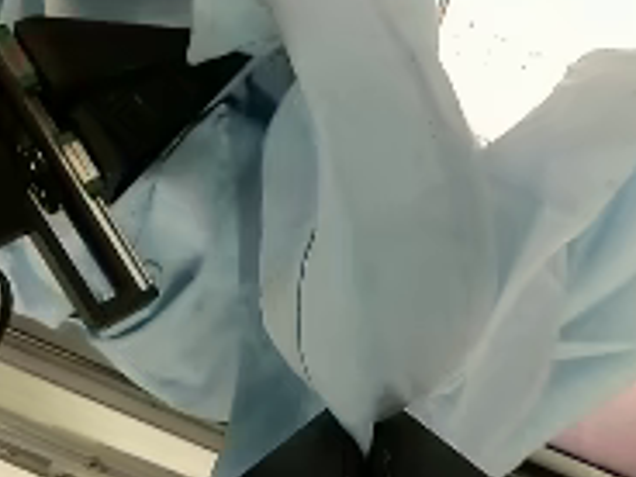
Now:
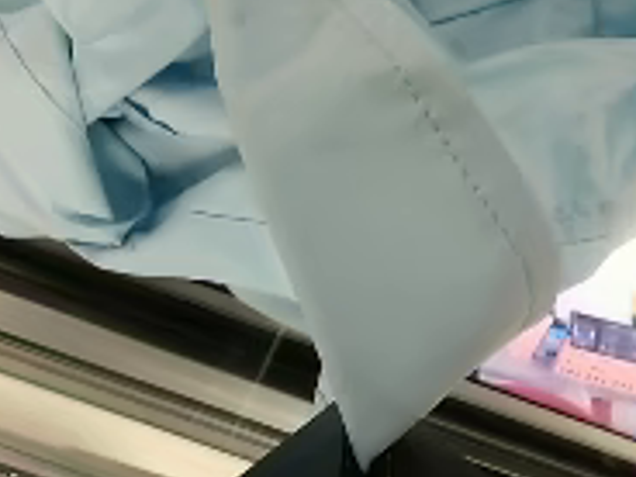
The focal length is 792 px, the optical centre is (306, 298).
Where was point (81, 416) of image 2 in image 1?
[61, 400]
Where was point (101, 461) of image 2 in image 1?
[81, 440]
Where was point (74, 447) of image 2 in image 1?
[57, 426]
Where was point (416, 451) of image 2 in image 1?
on the gripper
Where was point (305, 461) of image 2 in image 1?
on the gripper
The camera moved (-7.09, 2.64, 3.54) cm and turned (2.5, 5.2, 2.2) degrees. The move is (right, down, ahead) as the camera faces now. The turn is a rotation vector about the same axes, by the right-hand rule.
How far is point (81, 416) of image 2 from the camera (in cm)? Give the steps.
Same point in image 1: (61, 400)
Lens distortion: small
Corrected for the turn = (61, 400) rotated by (-2.5, -5.2, -2.2) degrees = (-17, 451)
Disparity in x = -17 - 81 = -98 px
Pixels from centre = -17 - 306 = -323 px
Depth = (focal length · move right - pixels from centre · move ahead) / disparity = (792 · (-7.09) - (-323) · 3.54) / (-98) = (-5615.28 - (-1143.42)) / (-98) = -4471.86 / (-98) = 45.6 cm
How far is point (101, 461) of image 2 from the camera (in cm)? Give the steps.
Same point in image 1: (81, 440)
Lens distortion: small
Corrected for the turn = (81, 440) rotated by (-2.5, -5.2, -2.2) degrees = (5, 491)
Disparity in x = 5 - 101 = -96 px
Pixels from centre = 5 - 306 = -301 px
Depth = (focal length · move right - pixels from centre · move ahead) / disparity = (792 · (-7.09) - (-301) · 3.54) / (-96) = (-5615.28 - (-1065.54)) / (-96) = -4549.74 / (-96) = 47.4 cm
